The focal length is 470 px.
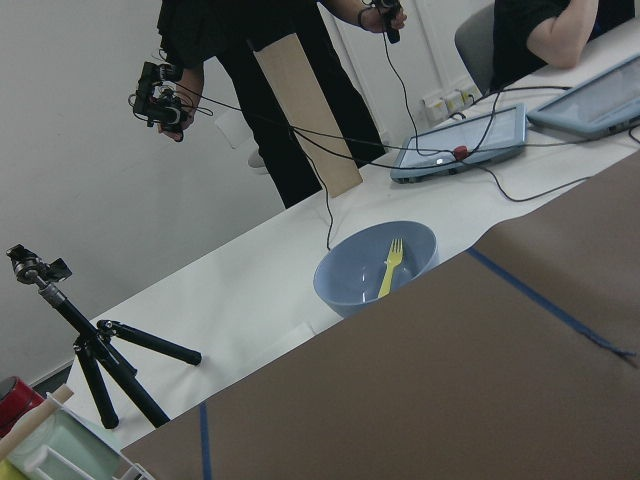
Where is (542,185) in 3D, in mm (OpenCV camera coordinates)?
(360, -93, 753)

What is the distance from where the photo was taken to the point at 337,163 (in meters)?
1.088

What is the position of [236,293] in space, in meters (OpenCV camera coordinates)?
(-0.175, 0.106, 0.971)

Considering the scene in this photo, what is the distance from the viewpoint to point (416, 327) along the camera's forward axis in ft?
1.716

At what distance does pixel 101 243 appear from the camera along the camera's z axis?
2.265 metres

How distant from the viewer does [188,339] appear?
92.2 centimetres

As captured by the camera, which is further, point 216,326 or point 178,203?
point 178,203

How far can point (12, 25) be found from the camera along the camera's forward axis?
6.028 ft

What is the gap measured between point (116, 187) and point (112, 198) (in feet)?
0.189

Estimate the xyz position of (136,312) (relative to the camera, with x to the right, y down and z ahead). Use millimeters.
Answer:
(-445, 169, 1127)

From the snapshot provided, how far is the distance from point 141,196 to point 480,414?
2.116m

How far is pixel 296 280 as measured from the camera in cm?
90.2

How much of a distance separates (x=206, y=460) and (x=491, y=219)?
1.785 ft

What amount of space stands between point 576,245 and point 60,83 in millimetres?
2113

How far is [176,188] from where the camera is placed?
227.4 centimetres

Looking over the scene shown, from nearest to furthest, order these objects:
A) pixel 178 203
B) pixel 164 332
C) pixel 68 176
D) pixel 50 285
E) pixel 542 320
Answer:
pixel 542 320, pixel 50 285, pixel 164 332, pixel 68 176, pixel 178 203

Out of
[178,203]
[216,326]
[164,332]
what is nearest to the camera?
[216,326]

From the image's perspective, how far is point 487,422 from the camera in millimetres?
402

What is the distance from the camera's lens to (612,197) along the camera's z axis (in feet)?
1.742

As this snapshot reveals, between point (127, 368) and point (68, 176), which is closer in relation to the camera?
point (127, 368)

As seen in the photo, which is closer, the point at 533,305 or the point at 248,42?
the point at 533,305

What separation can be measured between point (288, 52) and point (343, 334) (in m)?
0.678

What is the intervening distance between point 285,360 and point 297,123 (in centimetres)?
63.3
